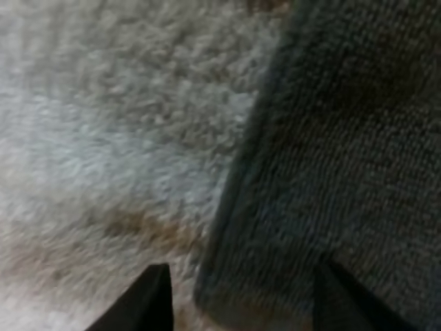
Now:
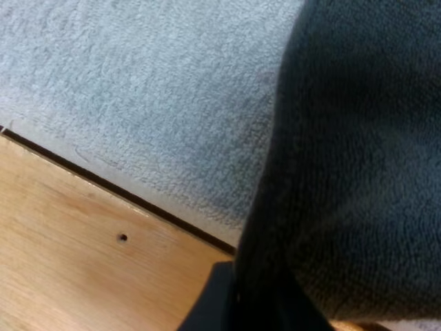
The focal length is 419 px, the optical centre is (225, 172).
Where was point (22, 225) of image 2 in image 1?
out of view
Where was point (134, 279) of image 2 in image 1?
out of view
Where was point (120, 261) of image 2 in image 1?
out of view
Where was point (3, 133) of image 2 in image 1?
out of view
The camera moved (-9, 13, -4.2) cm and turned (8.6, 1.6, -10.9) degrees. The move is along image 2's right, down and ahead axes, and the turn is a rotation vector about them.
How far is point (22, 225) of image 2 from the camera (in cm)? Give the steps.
Same point in image 1: out of view, so can't triangulate
Estimated depth ≈ 15.7 cm
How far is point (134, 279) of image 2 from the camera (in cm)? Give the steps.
Same point in image 1: out of view, so can't triangulate
Estimated depth ≈ 16.0 cm
